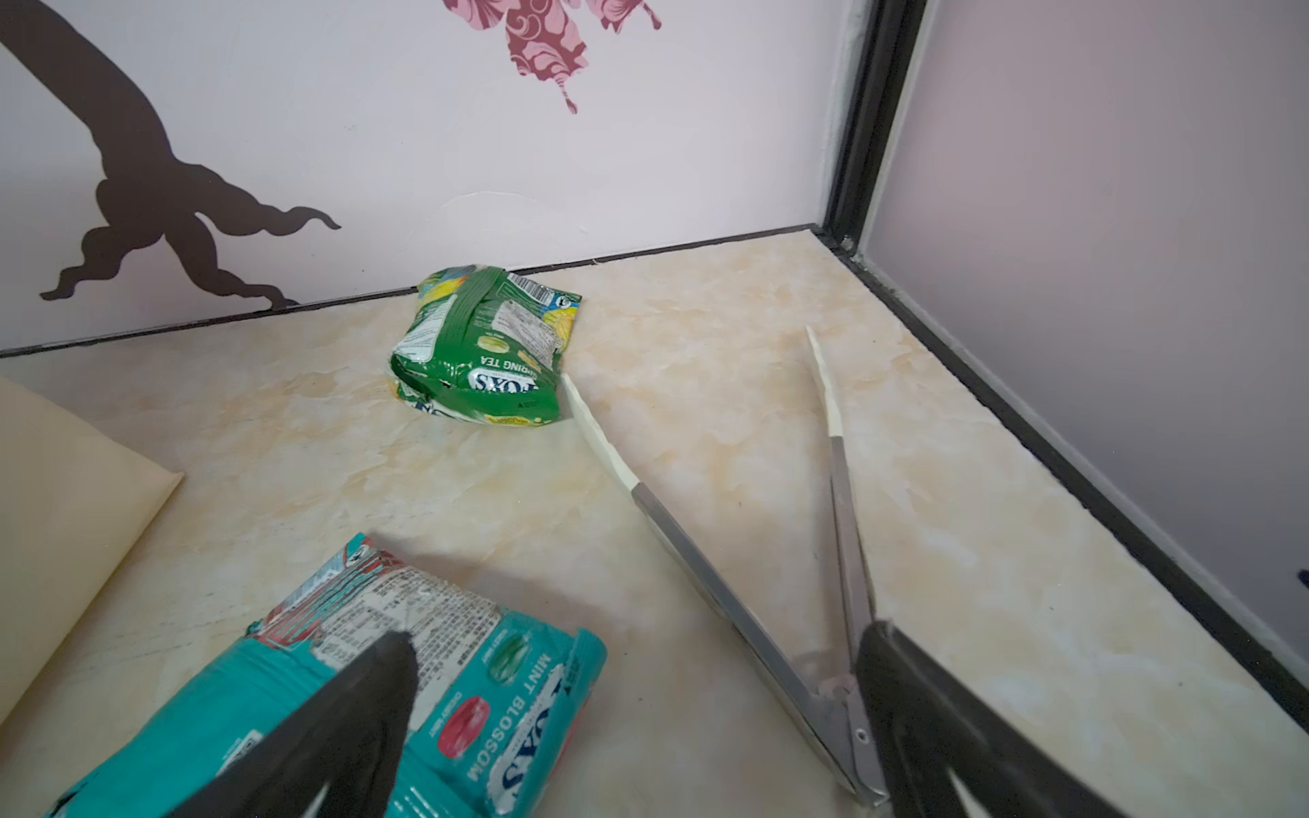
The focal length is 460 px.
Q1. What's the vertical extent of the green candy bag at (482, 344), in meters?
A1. Roughly 0.055 m.

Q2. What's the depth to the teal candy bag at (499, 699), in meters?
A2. Roughly 0.164 m.

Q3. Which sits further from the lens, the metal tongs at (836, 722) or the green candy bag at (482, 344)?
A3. The green candy bag.

